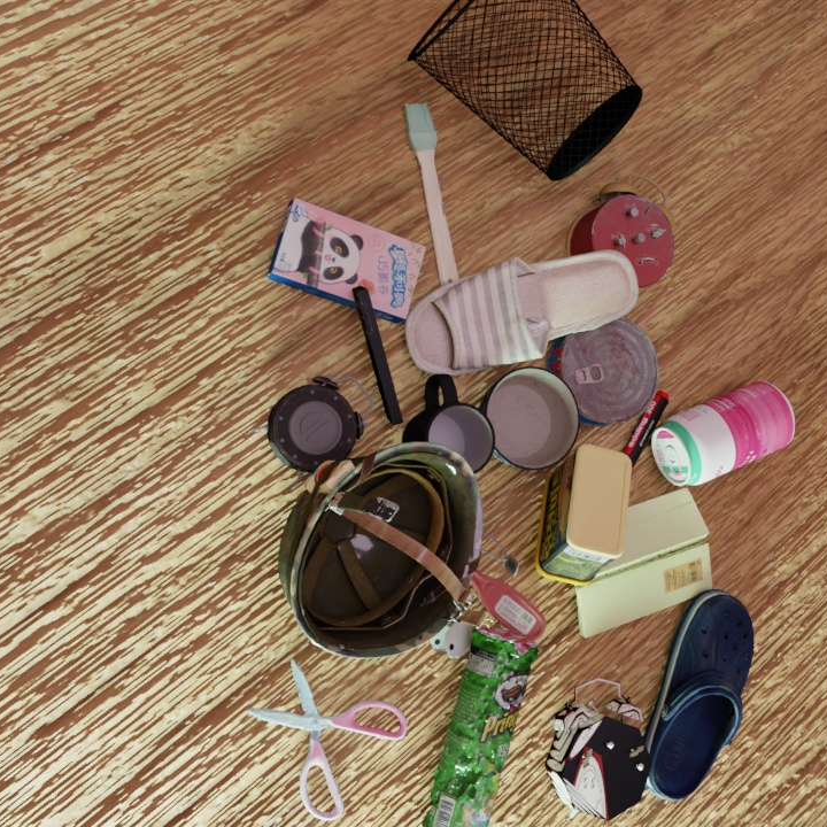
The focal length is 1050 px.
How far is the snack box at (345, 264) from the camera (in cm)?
113.8
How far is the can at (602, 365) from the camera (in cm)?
124.5
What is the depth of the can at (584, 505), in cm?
116.8
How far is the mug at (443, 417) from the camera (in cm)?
113.8
